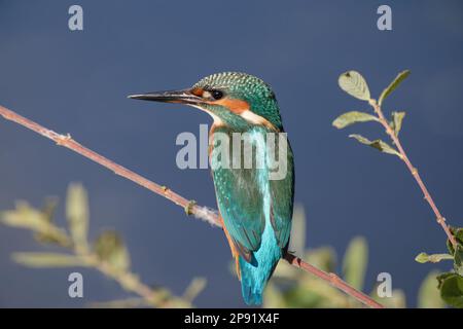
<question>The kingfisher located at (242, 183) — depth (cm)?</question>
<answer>Roughly 43.5 centimetres.</answer>
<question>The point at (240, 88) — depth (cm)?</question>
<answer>Roughly 48.7 centimetres.</answer>
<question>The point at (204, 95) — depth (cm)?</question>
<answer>Roughly 49.3 centimetres.</answer>
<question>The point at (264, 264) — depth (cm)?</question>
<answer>Roughly 42.5 centimetres.</answer>
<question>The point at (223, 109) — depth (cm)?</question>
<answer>Roughly 49.4 centimetres.</answer>
